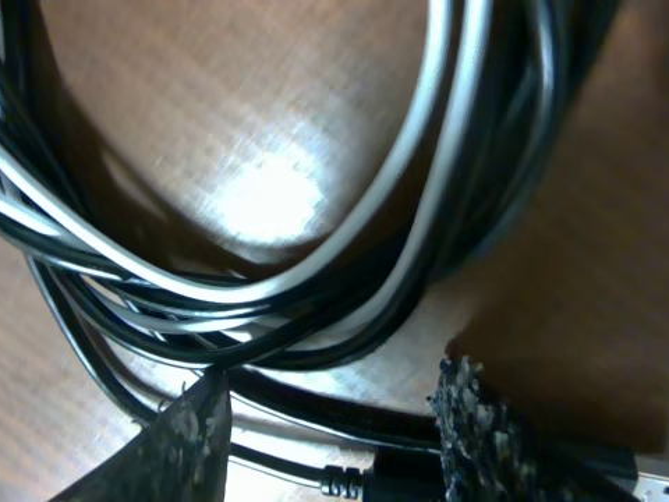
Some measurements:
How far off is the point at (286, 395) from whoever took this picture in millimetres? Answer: Approximately 106 mm.
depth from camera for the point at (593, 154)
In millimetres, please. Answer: Approximately 75 mm.
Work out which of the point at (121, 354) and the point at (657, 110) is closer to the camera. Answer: The point at (657, 110).
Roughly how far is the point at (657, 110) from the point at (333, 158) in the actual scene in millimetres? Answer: Approximately 53 mm.
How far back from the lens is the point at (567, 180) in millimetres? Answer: Approximately 78 mm.
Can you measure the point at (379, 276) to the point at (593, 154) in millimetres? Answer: Approximately 42 mm.
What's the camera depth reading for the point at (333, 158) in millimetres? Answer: Approximately 84 mm.
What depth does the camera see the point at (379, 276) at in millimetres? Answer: Approximately 87 mm.
